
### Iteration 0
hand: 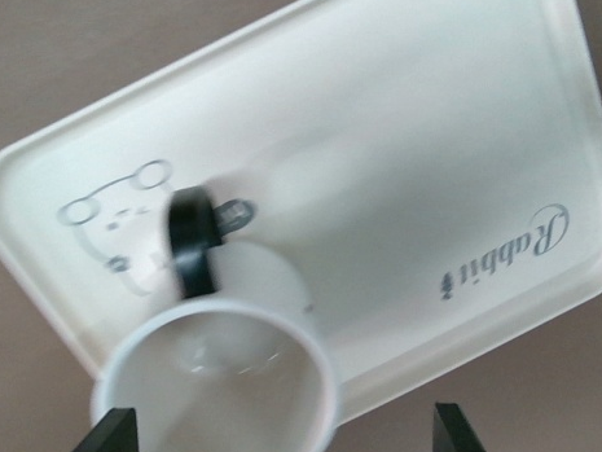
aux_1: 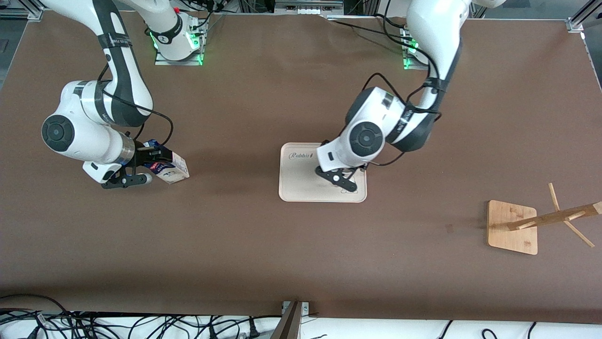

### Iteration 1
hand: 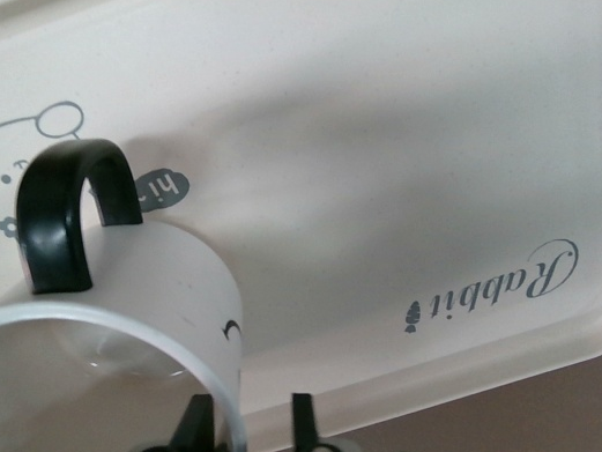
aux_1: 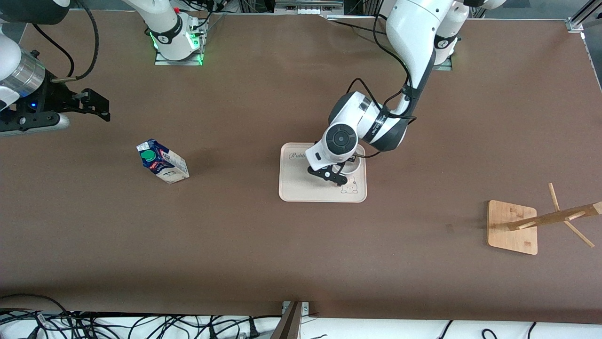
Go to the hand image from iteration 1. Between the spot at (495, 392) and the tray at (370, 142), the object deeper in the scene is the spot at (495, 392).
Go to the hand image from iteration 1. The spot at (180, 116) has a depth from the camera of 0.176 m.
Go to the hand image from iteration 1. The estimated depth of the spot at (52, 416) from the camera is 0.167 m.
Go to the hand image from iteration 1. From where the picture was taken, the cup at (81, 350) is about 0.201 m away.
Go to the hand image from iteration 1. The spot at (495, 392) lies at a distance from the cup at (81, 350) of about 0.211 m.
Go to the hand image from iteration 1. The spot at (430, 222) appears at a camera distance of 0.202 m.
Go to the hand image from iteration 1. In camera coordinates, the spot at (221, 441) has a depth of 0.136 m.
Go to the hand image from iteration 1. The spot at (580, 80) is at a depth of 0.188 m.
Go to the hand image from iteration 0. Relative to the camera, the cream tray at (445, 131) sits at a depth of 0.265 m.
